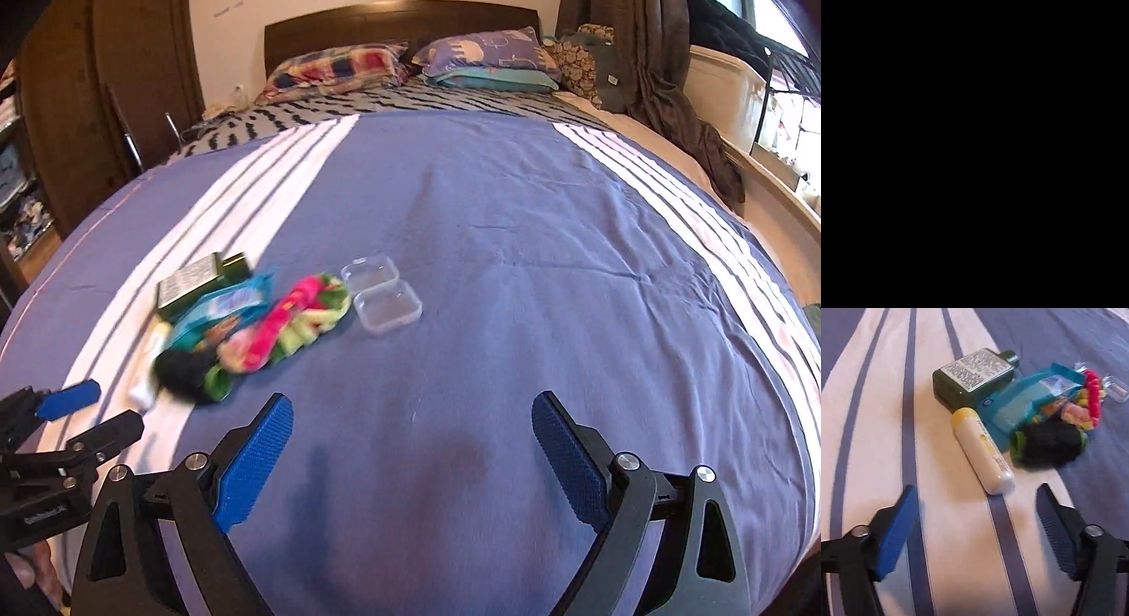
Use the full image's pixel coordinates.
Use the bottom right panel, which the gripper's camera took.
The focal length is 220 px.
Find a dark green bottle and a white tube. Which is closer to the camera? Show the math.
Dark green bottle: pixel (975, 378), depth: about 16.3 cm
White tube: pixel (982, 458), depth: about 12.9 cm
Comparison: 12.9 < 16.3
Closer: white tube
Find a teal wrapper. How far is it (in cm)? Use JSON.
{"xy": [1013, 405], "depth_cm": 15.1}
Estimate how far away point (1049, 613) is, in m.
0.08
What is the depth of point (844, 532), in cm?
10.6
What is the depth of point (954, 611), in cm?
8.4
